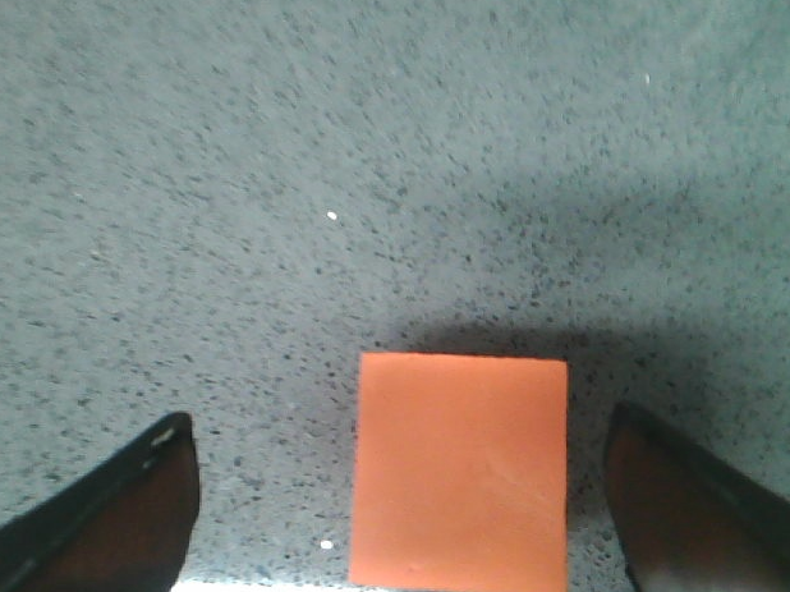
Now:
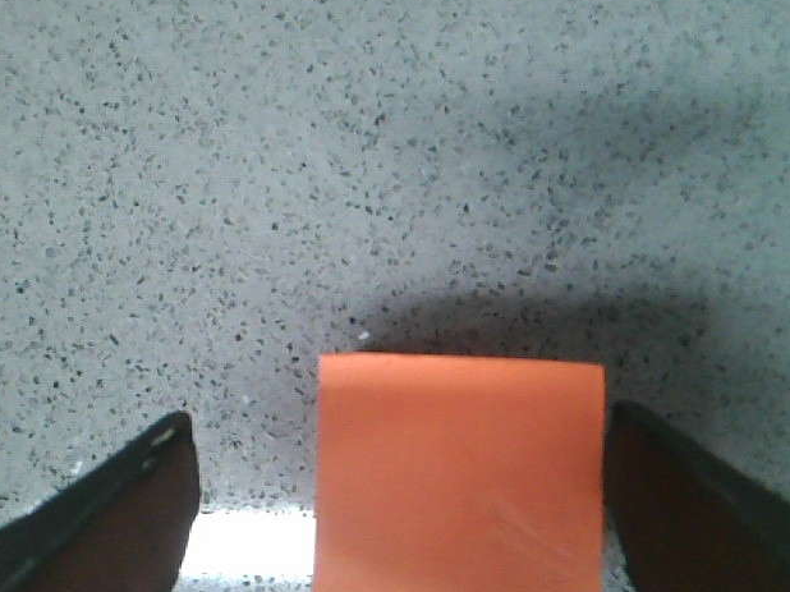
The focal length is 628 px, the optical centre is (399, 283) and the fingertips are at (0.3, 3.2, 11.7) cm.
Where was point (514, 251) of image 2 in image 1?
[506, 291]
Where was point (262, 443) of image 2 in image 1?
[303, 441]
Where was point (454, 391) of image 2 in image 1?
[459, 379]
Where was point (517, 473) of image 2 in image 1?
[504, 438]
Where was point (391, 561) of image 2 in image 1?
[411, 504]
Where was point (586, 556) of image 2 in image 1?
[554, 498]
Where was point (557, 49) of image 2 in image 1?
[539, 141]
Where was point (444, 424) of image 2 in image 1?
[452, 403]
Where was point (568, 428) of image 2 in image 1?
[541, 405]
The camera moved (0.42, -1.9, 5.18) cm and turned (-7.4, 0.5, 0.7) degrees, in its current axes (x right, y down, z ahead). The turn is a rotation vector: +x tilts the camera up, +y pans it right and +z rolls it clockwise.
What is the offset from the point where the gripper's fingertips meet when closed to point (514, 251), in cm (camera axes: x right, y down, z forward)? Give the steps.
In image 1: (506, 291)
Lens distortion: small
Without the rotation = (506, 291) rotated by (7.4, -0.5, -0.7) degrees = (501, 208)
Parallax in y = 208 - 251 = -43 px
Pixels from centre = 208 - 283 = -75 px
Depth = (focal length × move down - pixels from centre × move ahead) / parallax = (628 × (-1.9) - (-75) × 5.18) / (-43) = (-1193.2 - (-388.5)) / (-43) = -804.7 / (-43) = 18.7 cm
Right of the camera = (x - centre x) × depth / focal length = (514 - 399) × 18.7 / 628 = 3.4 cm
Down from the camera = (y - centre y) × depth / focal length = (251 - 283) × 18.7 / 628 = -1.0 cm
From the fingertips = (right, down, depth) - fingertips = (3.4, -1.0, 18.7) - (0.3, 3.2, 11.7) = (3.1, -4.2, 7.0) cm
If I closed now, would that point be between the fingertips? no
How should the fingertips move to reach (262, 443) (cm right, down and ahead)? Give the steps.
In image 1: (303, 441)
Lens distortion: small
Without the rotation = (303, 441) rotated by (7.4, -0.5, -0.7) degrees = (301, 358)
Parallax in y = 358 - 443 = -85 px
Pixels from centre = 358 - 283 = 75 px
Depth = (focal length × move down - pixels from centre × move ahead) / parallax = (628 × (-1.9) - 75 × 5.18) / (-85) = (-1193.2 - 388.5) / (-85) = -1581.7 / (-85) = 18.6 cm
Right of the camera = (x - centre x) × depth / focal length = (262 - 399) × 18.6 / 628 = -4.1 cm
Down from the camera = (y - centre y) × depth / focal length = (443 - 283) × 18.6 / 628 = 4.7 cm
From the fingertips = (right, down, depth) - fingertips = (-4.1, 4.7, 18.6) - (0.3, 3.2, 11.7) = (-4.4, 1.5, 6.9) cm
If I closed now, would that point be between the fingertips? no
